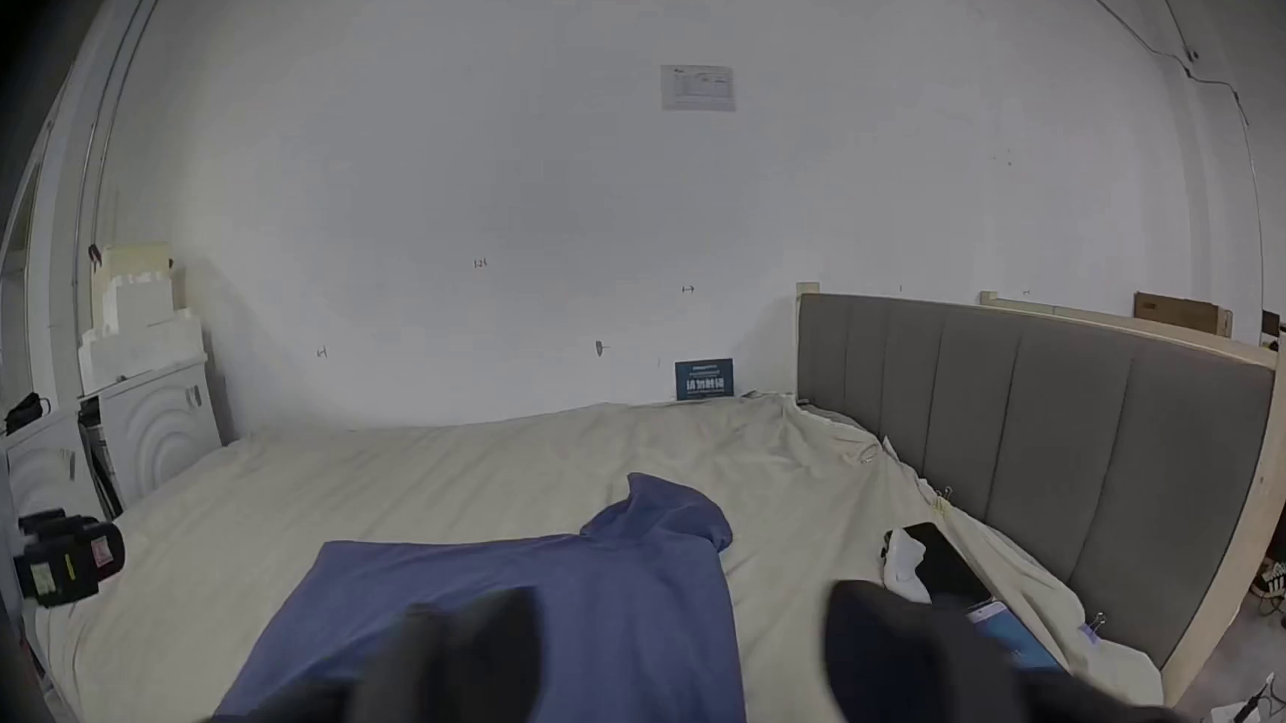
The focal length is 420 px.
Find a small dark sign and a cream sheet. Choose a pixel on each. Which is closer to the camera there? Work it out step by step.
Small dark sign: at (704, 376), depth ≈ 129.1 cm
Cream sheet: at (824, 516), depth ≈ 57.2 cm
Comparison: 57.2 < 129.1
Answer: cream sheet
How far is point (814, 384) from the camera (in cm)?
107.2
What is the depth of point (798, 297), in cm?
119.6
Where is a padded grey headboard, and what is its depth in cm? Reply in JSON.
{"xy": [1042, 400], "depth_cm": 37.6}
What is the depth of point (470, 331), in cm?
115.2
